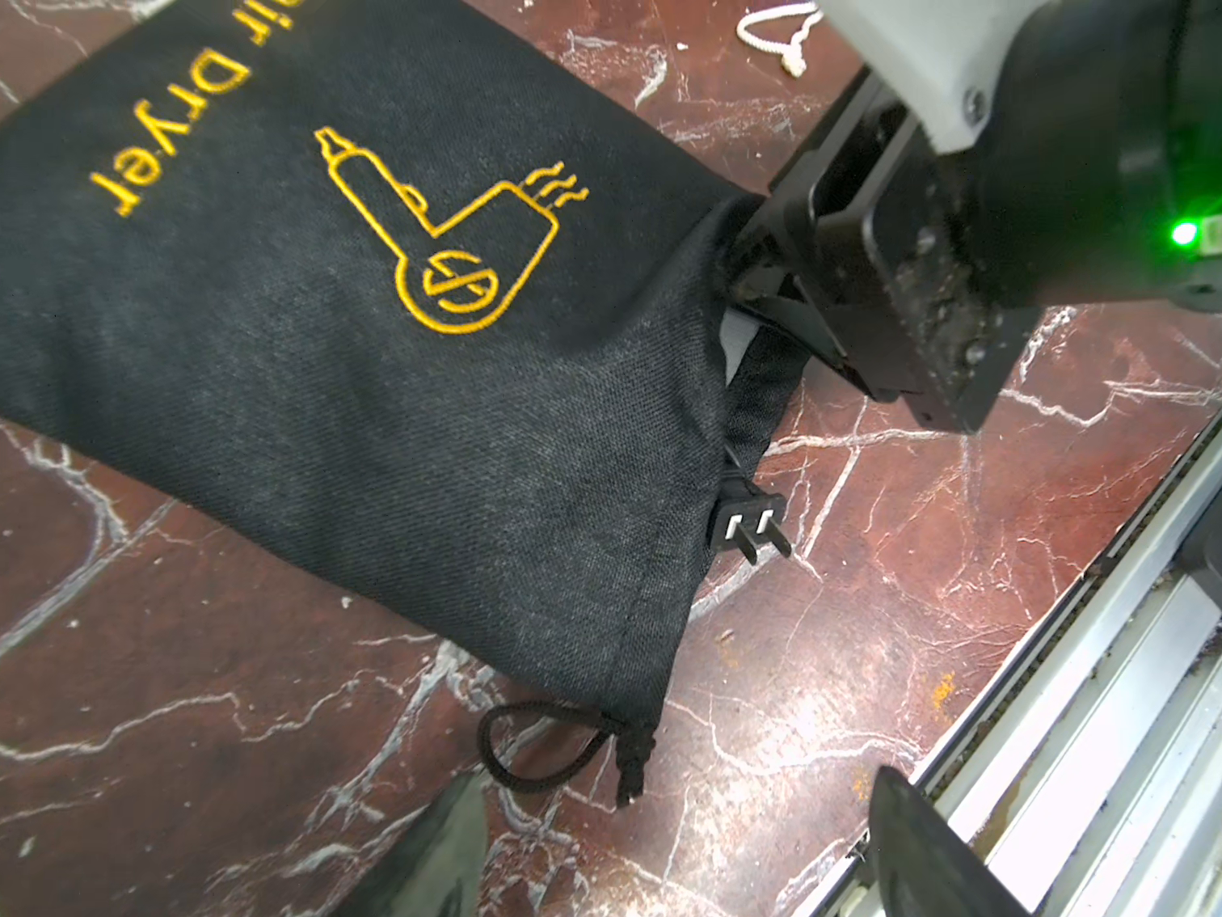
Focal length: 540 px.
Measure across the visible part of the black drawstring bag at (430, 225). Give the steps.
Actual span ≈ 18.2 cm
Edges: (247, 535), (534, 51)
Span in the image = √((534 − 247)² + (535 − 51)²) = 563 px
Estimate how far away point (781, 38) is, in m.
0.287
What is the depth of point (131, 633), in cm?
16.1
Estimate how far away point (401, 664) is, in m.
0.172
